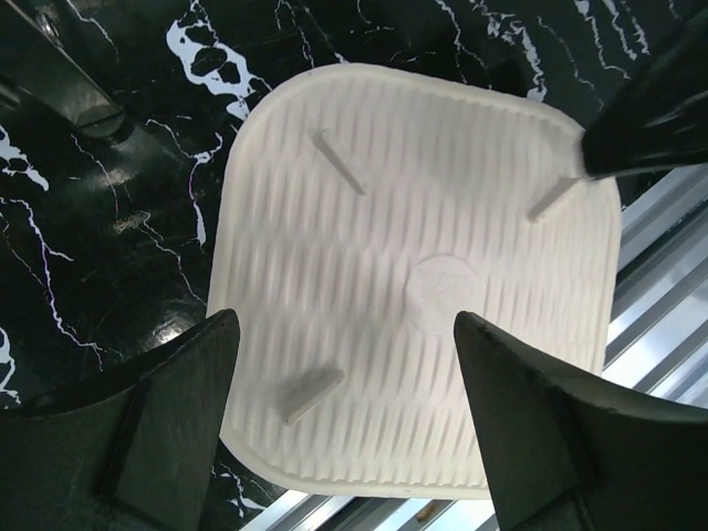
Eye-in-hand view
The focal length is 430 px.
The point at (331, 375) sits 18 centimetres from the camera.
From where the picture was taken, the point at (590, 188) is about 20 centimetres away.
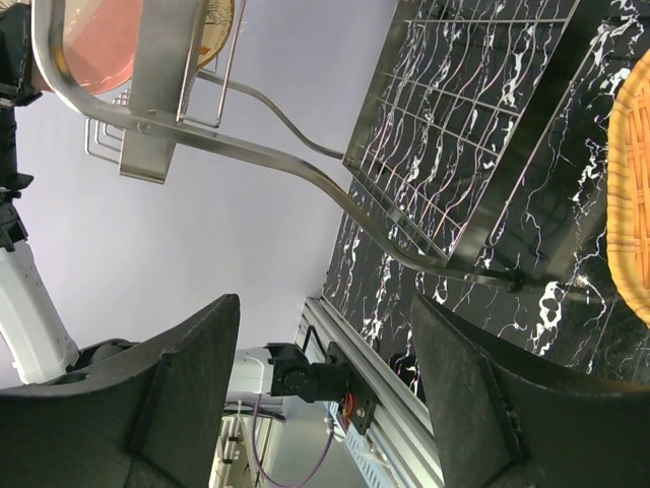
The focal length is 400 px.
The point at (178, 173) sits 81 centimetres from the camera.
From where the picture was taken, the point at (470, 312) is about 45 centimetres away.
